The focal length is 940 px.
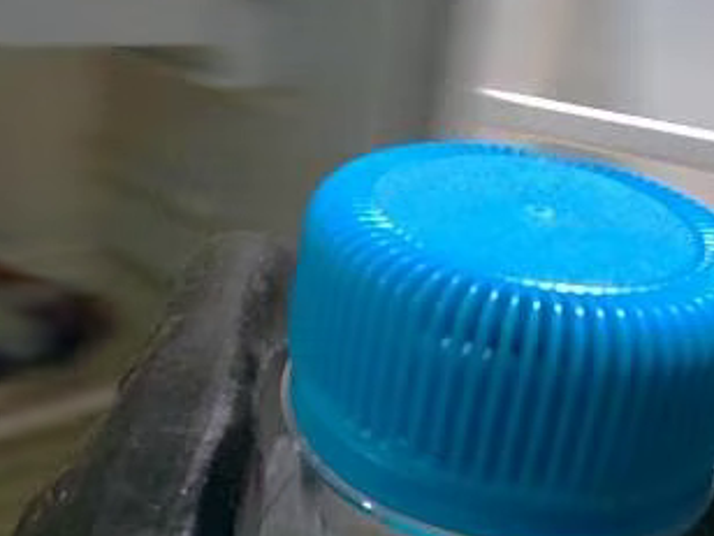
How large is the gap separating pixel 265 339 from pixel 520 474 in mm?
26

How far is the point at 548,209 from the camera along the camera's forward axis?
7.0 centimetres

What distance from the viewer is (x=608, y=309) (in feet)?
0.191

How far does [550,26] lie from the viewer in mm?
398

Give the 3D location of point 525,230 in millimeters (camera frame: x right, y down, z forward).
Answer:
(12, -3, 66)

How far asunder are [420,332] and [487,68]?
0.347m

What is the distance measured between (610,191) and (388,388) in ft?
0.088

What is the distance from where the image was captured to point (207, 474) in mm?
62

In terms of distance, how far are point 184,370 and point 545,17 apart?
35.8 cm

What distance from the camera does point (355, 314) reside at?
6.3cm

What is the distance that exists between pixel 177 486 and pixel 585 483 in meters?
0.026

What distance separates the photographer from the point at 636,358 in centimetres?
5.8

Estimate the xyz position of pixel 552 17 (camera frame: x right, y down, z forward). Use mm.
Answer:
(84, -107, 396)

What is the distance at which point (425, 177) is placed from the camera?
7.3cm

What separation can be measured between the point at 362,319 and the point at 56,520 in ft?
0.079

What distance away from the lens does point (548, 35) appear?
39.9 cm

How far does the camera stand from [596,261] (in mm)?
63

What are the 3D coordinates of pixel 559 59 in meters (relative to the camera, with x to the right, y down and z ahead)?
(0.088, -0.091, 0.402)
